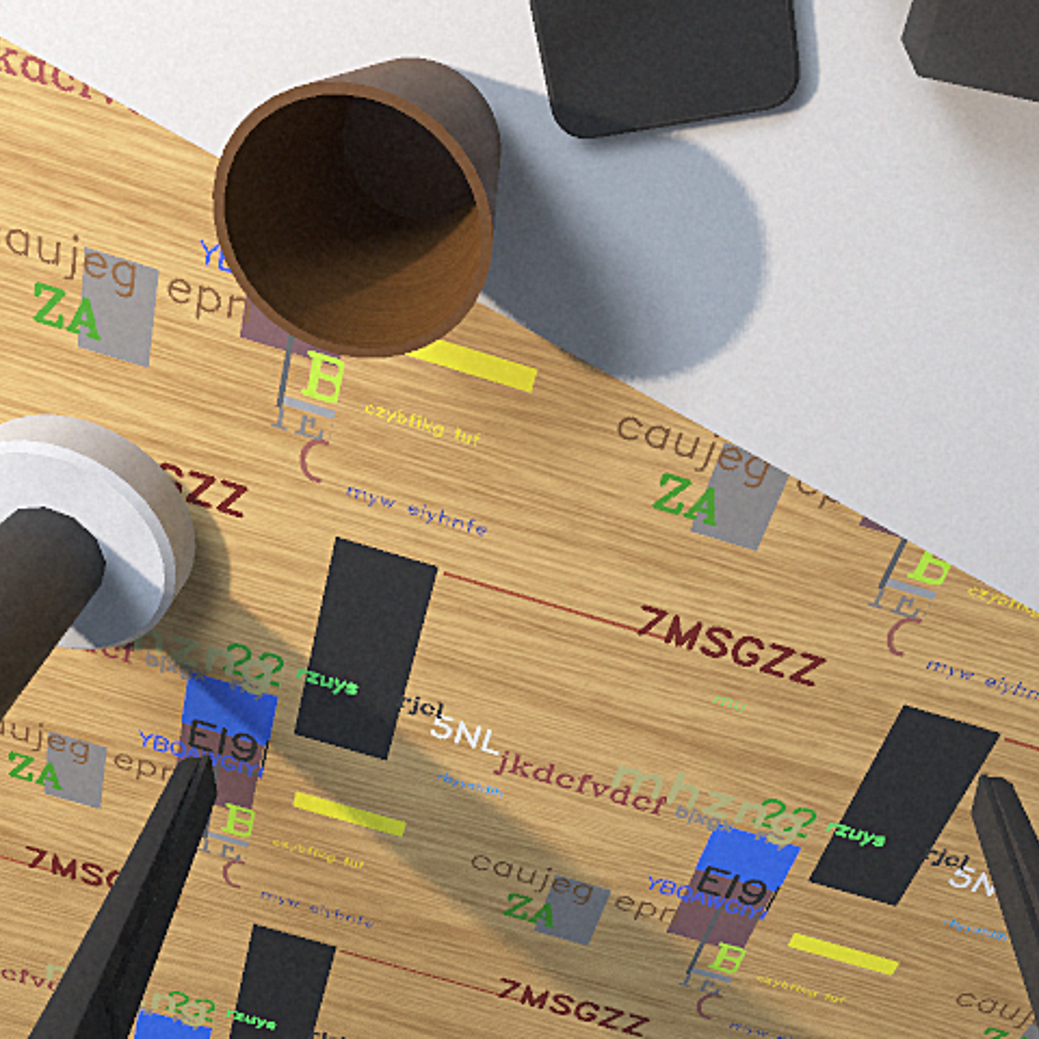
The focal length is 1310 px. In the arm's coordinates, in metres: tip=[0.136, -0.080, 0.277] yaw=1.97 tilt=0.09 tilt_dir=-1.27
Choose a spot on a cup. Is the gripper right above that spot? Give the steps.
Cup: pixel (362, 206)
Where the gripper would land: (693, 127)
Error right in the image ≈ -0.099 m
Error up in the image ≈ -0.027 m
Image right, in the arm's axes = (cos(yaw), sin(yaw)) = (cos(1.97), sin(1.97)) = (-0.389, 0.921)
Image up, in the arm's axes = (-sin(yaw), cos(yaw)) = (-0.921, -0.389)
Move = error right × image right + error up × image up = -0.099 × (-0.389, 0.921) + (-0.027) × (-0.921, -0.389) = (0.063, -0.081) m
Goal = tip + move = (0.136, -0.080) + (0.063, -0.081) = (0.199, -0.161) m
Length of the move = √(0.063² + (-0.081)²) = 0.103 m
Lined up (within 0.02 m)? 0.103 ≥ 0.02, so no
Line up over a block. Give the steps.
Block: pixel (1007, 44)
Where the gripper would land: (693, 127)
Error right in the image ≈ 0.078 m
Error up in the image ≈ 0.036 m
Image right, in the arm's axes = (cos(yaw), sin(yaw)) = (cos(1.97), sin(1.97)) = (-0.389, 0.921)
Image up, in the arm's axes = (-sin(yaw), cos(yaw)) = (-0.921, -0.389)
Move = error right × image right + error up × image up = 0.078 × (-0.389, 0.921) + 0.036 × (-0.921, -0.389) = (-0.063, 0.058) m
Goal = tip + move = (0.136, -0.080) + (-0.063, 0.058) = (0.073, -0.022) m
Length of the move = √((-0.063)² + 0.058²) = 0.086 m
Lined up before moving (within 0.02 m)? 0.086 ≥ 0.02, so no
